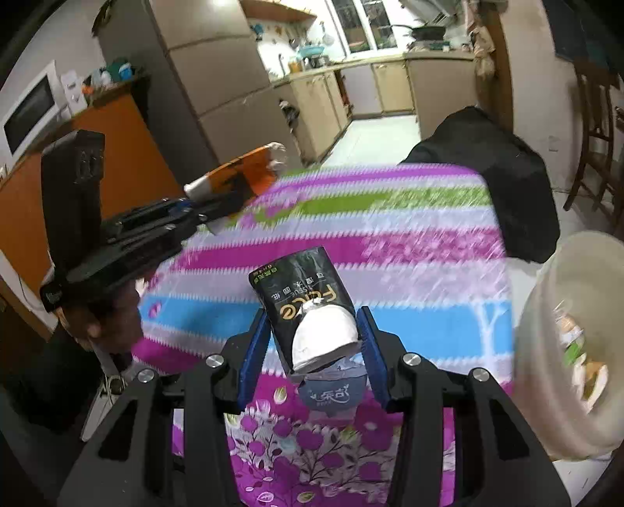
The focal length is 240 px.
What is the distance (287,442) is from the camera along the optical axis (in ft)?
0.545

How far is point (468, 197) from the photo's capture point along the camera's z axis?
1.035 ft

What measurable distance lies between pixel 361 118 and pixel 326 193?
9.258ft

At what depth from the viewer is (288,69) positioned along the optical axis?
2.110 meters

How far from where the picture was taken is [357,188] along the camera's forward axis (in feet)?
1.377

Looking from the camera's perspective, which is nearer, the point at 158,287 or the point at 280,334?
the point at 280,334

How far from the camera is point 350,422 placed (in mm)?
167

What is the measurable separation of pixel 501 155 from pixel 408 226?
0.927m

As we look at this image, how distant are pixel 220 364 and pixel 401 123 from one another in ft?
9.197

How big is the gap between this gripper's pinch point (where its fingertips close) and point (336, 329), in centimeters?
3.5

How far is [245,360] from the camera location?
7.8cm

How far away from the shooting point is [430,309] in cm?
22.0

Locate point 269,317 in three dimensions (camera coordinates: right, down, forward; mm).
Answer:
(-21, 28, 108)

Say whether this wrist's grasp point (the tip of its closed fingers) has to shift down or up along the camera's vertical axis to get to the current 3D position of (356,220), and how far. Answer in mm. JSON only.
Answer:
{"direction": "up", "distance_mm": 91}

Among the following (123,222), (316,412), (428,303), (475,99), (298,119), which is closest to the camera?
(123,222)

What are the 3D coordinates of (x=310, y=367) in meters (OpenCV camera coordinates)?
(-0.002, 0.048, 0.095)

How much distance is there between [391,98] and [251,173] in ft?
9.810

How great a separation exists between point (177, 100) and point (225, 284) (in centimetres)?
84.8

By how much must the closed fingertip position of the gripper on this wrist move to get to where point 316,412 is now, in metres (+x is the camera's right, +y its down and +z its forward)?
(0.000, 0.104, 0.053)

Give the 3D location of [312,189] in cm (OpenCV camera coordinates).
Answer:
(-0.5, -13.5, 46.5)

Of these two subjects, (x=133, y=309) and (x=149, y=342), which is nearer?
(x=133, y=309)

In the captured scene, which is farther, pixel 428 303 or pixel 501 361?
pixel 428 303

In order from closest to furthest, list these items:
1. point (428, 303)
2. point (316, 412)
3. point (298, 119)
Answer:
point (316, 412), point (428, 303), point (298, 119)

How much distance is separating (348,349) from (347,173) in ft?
1.444

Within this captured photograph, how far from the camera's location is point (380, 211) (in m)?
0.353

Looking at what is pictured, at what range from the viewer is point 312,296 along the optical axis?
0.106m

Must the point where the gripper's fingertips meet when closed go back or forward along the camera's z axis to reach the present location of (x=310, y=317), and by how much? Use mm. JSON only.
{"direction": "back", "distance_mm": 30}
